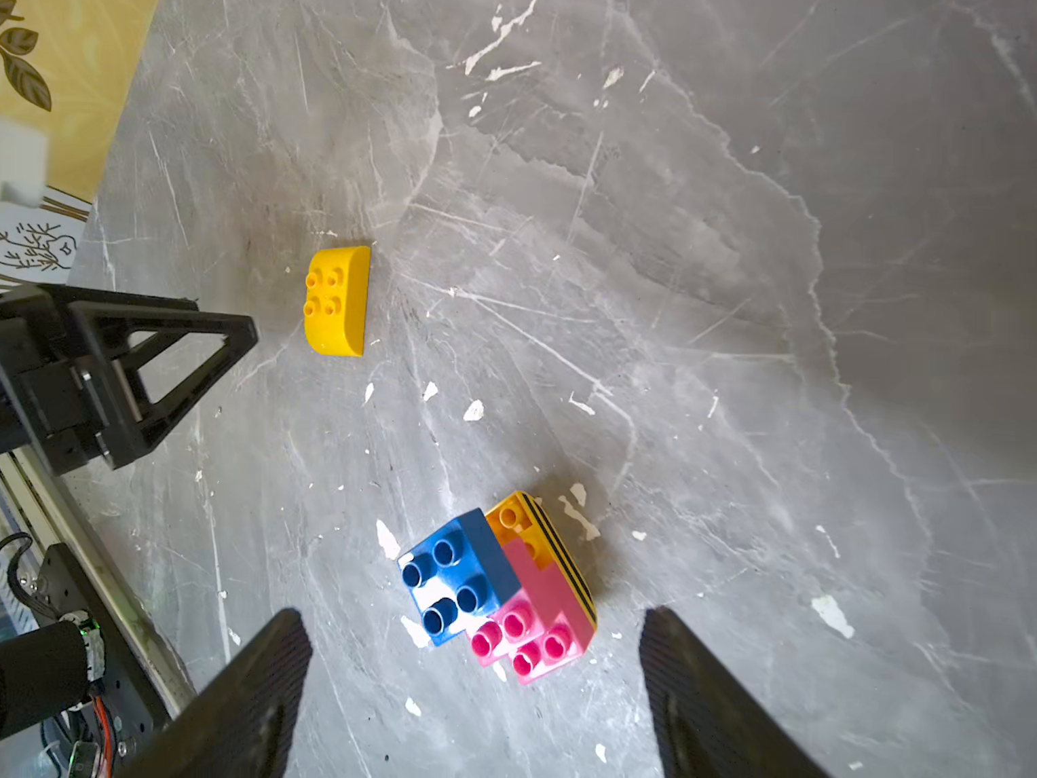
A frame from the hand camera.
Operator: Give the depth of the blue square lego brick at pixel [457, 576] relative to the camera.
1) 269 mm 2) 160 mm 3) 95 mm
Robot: 2)
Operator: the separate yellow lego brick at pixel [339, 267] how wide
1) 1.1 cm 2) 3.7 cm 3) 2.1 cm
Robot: 2)
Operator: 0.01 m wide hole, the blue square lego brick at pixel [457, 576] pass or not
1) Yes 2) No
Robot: 2)
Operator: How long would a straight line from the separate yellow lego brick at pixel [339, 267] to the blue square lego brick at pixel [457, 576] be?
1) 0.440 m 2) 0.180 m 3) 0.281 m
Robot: 2)
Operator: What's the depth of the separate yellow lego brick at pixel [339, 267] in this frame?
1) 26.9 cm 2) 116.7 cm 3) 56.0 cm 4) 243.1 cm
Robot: 1)
